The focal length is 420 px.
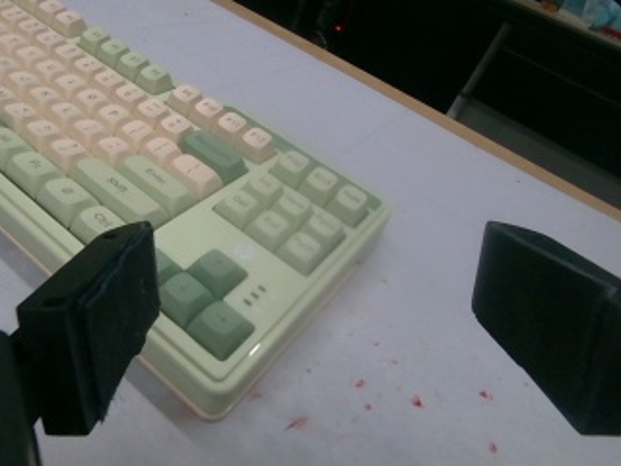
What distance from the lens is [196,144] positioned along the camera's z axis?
223 millimetres

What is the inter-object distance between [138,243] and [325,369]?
127 mm

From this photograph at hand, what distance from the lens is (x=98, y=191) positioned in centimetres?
18.4

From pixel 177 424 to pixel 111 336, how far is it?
96 millimetres

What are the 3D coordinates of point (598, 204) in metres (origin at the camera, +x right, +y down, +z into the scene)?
(0.319, -0.031, 0.489)

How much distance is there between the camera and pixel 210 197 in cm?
20.9

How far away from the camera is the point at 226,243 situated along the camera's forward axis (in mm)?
191

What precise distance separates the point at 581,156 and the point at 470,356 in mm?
1575

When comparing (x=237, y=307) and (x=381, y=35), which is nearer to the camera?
(x=237, y=307)

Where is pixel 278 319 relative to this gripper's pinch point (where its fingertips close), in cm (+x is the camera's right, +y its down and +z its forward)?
(-1.5, 2.9, 5.9)

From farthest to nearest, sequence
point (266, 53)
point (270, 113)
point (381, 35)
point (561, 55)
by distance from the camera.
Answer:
point (381, 35)
point (561, 55)
point (266, 53)
point (270, 113)

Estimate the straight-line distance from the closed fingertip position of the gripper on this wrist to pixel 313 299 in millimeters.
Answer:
77

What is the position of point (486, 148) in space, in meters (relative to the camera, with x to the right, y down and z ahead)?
(0.199, -0.096, 0.492)

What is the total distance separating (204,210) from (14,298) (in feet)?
0.287

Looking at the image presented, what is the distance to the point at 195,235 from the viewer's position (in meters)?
0.189

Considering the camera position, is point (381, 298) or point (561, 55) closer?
point (381, 298)

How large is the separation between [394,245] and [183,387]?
0.547 feet

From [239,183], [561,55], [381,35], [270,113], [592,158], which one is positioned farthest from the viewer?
[381,35]

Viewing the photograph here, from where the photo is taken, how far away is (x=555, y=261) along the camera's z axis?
0.261 feet

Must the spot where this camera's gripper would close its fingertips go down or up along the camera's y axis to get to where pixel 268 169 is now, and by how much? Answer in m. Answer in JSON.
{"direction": "up", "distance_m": 0.042}

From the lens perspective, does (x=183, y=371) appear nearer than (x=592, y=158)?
Yes

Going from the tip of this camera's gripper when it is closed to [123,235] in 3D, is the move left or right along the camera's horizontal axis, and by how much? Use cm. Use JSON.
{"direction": "left", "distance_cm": 4.1}

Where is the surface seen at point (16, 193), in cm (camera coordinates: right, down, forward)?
(-12.9, -1.7, 17.5)

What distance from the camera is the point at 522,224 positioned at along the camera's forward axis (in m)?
0.351

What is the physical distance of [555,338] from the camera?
0.079 metres

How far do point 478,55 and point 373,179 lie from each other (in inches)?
57.27

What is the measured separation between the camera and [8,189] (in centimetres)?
17.6
